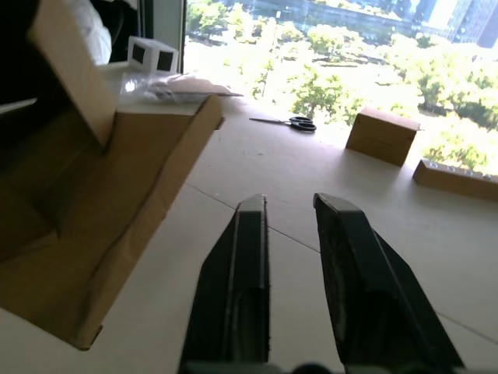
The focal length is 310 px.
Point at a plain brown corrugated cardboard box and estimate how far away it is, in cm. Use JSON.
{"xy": [383, 135], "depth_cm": 50.2}
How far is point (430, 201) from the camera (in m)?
0.420
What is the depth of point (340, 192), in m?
0.405
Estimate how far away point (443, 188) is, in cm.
44.8
